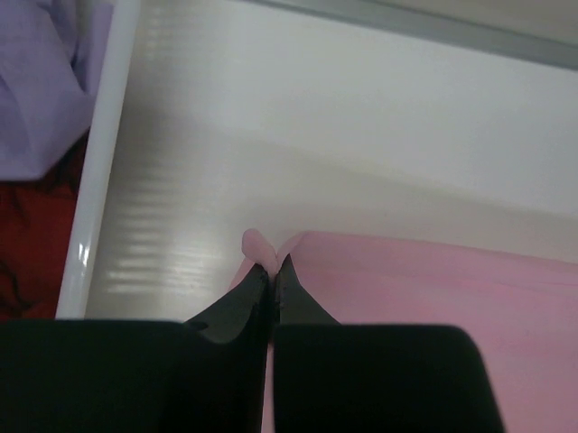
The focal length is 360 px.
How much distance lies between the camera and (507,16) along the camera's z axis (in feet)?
1.14

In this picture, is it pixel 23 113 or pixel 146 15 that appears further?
pixel 146 15

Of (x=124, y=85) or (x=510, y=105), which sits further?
(x=510, y=105)

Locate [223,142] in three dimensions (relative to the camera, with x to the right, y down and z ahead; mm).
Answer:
(-56, -66, 306)

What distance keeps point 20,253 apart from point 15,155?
63 mm

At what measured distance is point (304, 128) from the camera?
12.51 inches

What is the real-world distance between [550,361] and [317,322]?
0.982 ft

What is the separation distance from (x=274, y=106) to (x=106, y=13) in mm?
143

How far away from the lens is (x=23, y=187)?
227mm

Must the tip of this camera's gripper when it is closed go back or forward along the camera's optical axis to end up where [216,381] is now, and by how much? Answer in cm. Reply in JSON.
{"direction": "back", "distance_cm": 10.1}

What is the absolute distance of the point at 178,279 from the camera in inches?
11.37

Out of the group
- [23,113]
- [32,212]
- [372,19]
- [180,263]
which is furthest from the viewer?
[372,19]

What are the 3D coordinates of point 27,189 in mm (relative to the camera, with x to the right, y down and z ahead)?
(-170, -19, 228)

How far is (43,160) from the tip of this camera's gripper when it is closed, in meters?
0.15

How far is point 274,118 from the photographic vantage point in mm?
315

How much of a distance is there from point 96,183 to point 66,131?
4.0cm

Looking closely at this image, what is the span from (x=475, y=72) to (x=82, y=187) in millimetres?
361

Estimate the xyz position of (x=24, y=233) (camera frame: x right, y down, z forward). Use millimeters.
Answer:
(-169, 9, 225)

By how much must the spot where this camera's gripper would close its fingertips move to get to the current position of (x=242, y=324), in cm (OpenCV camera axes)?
(-0.4, 0.6, -7.2)

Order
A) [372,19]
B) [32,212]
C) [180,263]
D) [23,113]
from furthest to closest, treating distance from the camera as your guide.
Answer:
[372,19] > [180,263] > [32,212] > [23,113]

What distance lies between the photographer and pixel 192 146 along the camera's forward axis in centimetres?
30.2

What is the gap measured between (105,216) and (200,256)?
83mm

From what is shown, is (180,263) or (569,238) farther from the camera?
(569,238)

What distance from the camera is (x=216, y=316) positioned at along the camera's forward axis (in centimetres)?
8.3

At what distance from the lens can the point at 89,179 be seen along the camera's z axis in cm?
18.9

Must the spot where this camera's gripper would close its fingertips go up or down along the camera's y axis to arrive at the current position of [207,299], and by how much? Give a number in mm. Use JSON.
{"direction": "down", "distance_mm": 49}

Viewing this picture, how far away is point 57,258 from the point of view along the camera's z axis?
0.23 metres
